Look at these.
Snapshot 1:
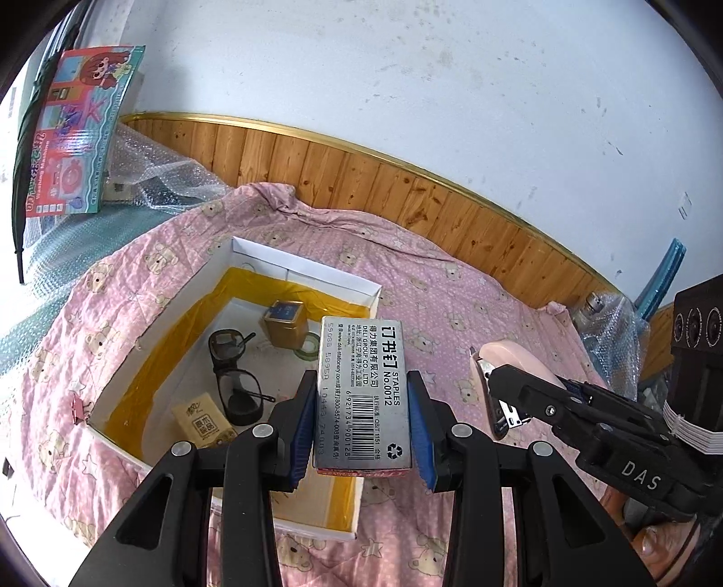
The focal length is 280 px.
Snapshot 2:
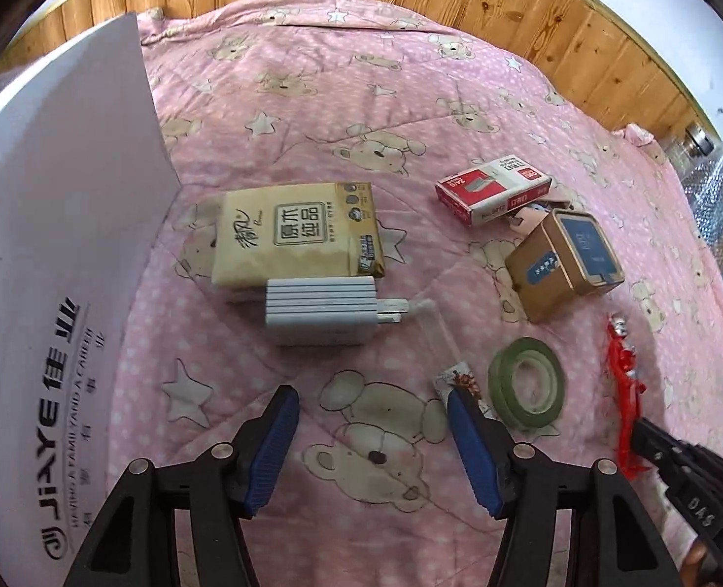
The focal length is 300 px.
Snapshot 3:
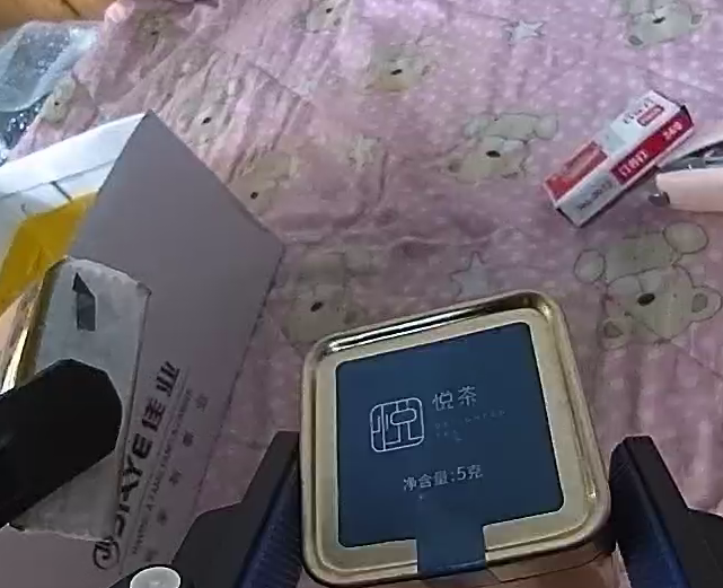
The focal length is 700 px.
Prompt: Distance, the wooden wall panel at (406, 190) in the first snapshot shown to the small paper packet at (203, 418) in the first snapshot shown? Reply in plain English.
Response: Best guess: 25.1 inches.

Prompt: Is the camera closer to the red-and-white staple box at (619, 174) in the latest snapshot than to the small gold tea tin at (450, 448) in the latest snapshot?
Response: No.

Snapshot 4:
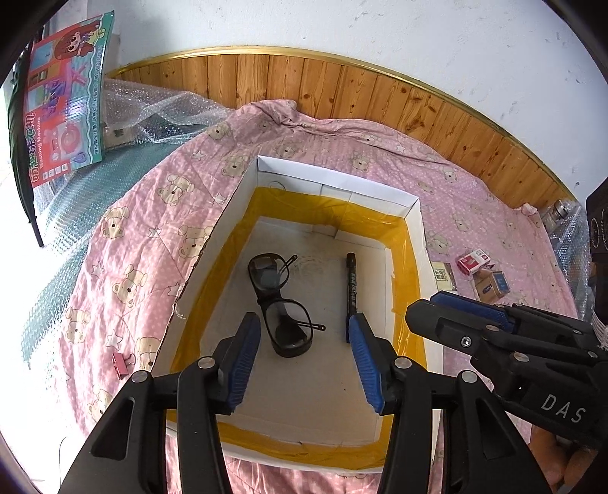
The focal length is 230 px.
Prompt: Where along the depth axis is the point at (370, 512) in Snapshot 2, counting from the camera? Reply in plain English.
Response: About 4.0 inches from the camera.

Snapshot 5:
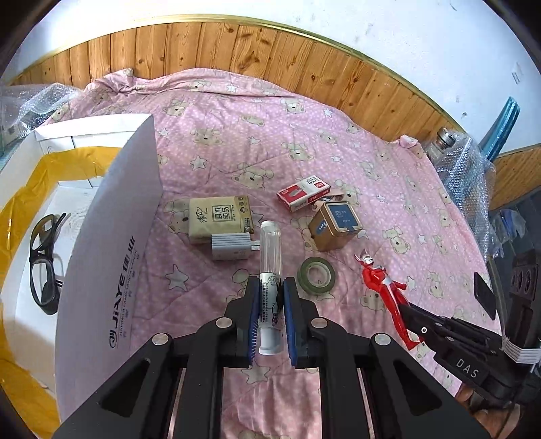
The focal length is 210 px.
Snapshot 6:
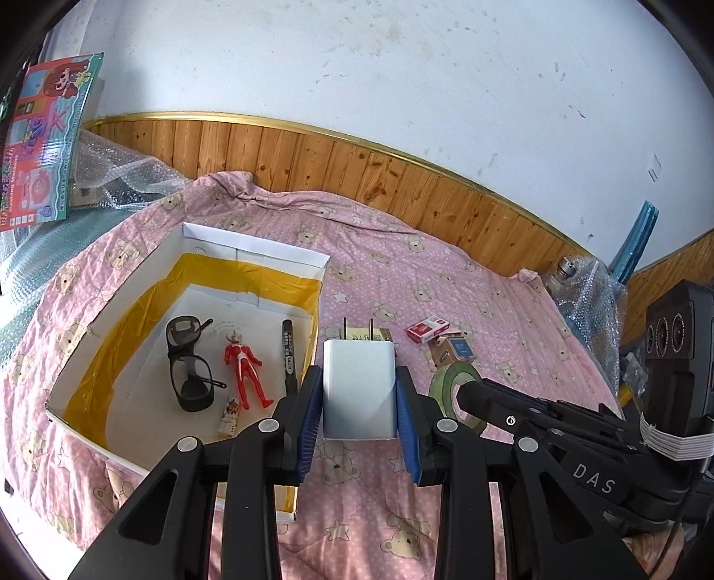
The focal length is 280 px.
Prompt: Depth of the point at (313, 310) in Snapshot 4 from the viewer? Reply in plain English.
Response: 11.8 inches, roughly.

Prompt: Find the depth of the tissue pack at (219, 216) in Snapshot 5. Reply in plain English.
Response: It's about 9.2 inches away.

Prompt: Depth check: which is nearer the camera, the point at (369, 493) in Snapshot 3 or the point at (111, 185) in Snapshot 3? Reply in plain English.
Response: The point at (369, 493) in Snapshot 3 is closer to the camera.

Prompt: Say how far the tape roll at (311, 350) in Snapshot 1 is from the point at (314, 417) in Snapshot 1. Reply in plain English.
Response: Close to 12.0 inches.

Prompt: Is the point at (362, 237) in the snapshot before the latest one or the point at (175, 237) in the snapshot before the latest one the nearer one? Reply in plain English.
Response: The point at (175, 237) in the snapshot before the latest one is in front.

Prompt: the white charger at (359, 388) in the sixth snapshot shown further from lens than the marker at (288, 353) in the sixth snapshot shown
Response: No.

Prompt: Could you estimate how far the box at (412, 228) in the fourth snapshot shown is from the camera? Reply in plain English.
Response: Depth: 11.2 inches.

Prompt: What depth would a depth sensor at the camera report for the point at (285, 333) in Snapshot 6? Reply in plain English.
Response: Estimated at 15.0 inches.

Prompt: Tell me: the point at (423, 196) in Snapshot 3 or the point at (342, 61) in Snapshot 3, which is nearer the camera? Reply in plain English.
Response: The point at (423, 196) in Snapshot 3 is nearer.

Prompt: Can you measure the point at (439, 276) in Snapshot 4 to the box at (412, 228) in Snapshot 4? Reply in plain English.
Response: They're about 4.5 inches apart.

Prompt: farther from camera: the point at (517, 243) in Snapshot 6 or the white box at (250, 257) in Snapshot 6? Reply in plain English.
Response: I'd go with the point at (517, 243) in Snapshot 6.

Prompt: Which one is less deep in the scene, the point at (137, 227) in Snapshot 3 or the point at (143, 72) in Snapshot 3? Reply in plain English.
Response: The nearer one is the point at (137, 227) in Snapshot 3.

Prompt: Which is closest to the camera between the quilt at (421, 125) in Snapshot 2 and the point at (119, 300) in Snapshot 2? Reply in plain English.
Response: It's the point at (119, 300) in Snapshot 2.

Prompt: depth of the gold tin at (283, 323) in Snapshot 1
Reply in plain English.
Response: The gold tin at (283, 323) in Snapshot 1 sits about 14.1 inches away.

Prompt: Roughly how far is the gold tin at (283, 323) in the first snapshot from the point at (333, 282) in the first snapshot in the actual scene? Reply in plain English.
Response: Just about 3.4 inches.

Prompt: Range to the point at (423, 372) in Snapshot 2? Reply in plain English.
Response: About 5.2 inches from the camera.

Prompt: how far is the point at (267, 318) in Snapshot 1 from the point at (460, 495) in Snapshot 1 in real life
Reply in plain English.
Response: I get 13.5 inches.

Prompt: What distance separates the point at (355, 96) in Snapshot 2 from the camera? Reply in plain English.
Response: It's about 9.0 inches away.

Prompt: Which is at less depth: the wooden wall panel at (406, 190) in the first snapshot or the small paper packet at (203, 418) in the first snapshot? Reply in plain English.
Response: It looks like the small paper packet is nearer.

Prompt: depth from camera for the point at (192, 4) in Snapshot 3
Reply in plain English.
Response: 27.3 inches, roughly.

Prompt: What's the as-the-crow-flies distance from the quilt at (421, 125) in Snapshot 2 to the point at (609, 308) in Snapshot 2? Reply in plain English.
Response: Straight line: 8.2 inches.

